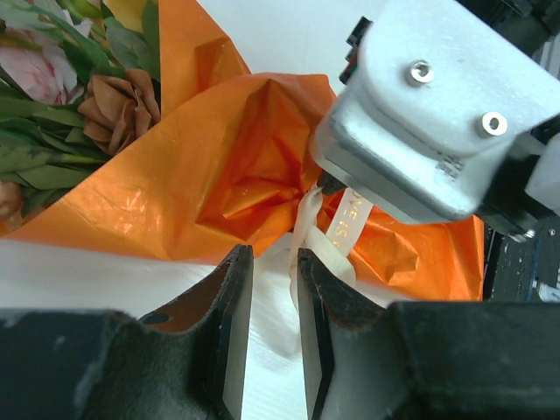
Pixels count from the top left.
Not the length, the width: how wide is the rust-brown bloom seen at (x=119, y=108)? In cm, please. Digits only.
4.0
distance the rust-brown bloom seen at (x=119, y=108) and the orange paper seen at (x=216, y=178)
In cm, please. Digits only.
6.3
